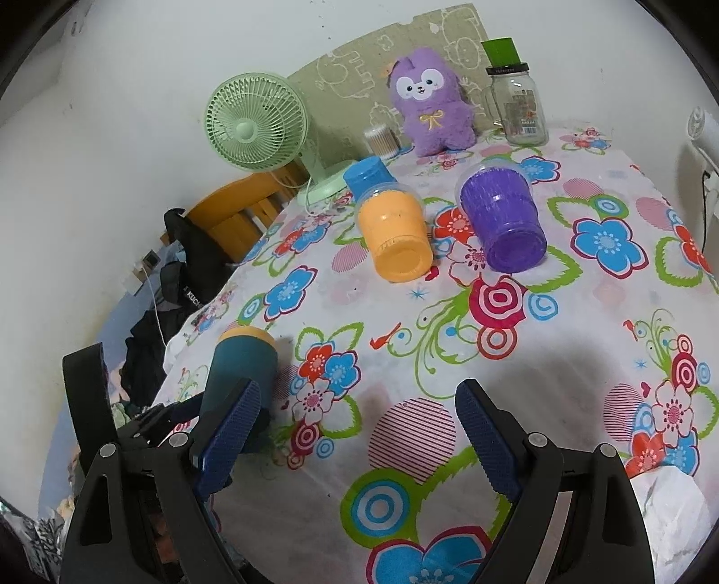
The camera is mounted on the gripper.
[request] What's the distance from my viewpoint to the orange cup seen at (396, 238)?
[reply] 22.6 cm
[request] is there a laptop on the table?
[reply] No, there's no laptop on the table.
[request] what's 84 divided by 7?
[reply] 84 divided by 7 is 12.
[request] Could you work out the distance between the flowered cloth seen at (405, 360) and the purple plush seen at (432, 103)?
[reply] 43.4 cm
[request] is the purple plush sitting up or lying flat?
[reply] The purple plush is sitting upright.
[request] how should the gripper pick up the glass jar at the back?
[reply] Grip it gently but firmly around the body and keep it upright, since glass can slip and break.
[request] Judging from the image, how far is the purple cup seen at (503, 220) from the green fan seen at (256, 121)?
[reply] 44.1 cm
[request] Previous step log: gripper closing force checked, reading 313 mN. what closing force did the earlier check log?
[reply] The earlier check logged 313 mN.
